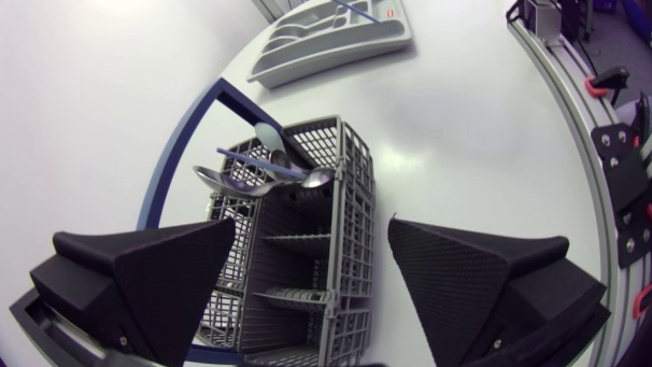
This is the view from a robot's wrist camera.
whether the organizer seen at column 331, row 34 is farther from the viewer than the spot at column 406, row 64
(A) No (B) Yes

(B)

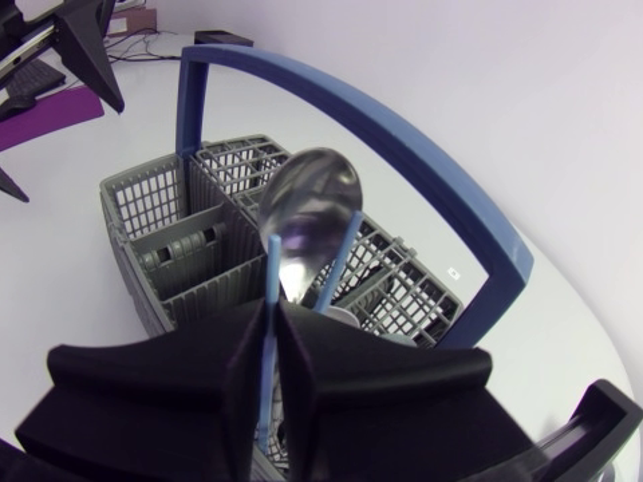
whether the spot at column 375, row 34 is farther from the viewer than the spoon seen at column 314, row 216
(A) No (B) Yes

(B)

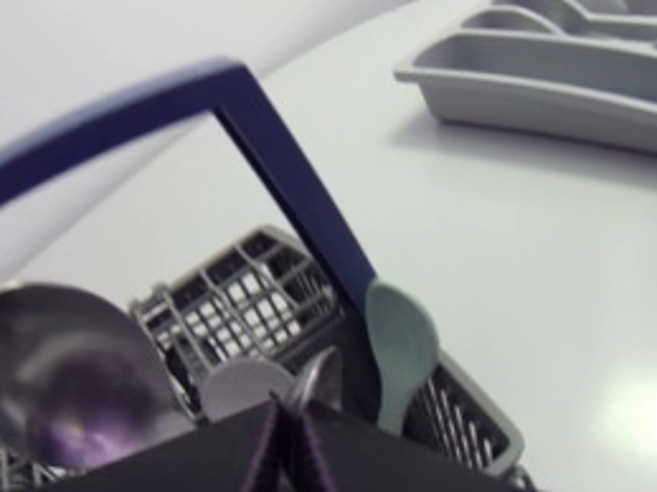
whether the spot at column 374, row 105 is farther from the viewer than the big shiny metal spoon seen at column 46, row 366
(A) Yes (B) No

(A)

